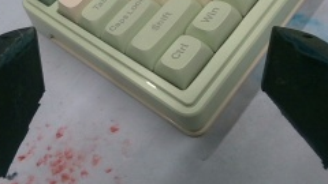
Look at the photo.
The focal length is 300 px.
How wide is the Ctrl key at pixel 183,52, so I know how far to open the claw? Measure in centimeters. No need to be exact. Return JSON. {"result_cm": 2}
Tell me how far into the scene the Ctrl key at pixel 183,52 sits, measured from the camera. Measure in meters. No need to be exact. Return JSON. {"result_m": 0.13}
